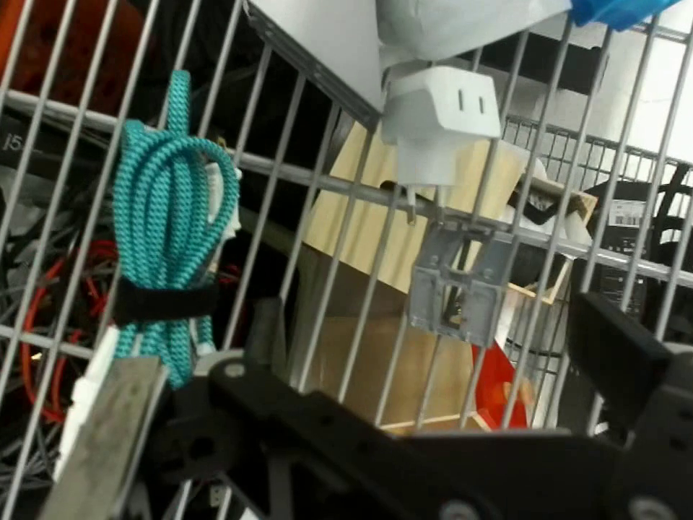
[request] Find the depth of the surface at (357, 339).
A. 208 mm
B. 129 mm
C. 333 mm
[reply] C.
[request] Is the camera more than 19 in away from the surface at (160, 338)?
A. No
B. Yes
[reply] A.
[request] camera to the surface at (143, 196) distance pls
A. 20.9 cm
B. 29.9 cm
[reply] A.
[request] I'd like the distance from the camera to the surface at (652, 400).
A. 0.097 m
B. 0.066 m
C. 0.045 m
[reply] A.
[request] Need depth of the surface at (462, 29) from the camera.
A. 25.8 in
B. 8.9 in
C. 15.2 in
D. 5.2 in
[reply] B.
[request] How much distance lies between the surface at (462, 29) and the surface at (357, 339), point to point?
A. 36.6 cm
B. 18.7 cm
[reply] B.
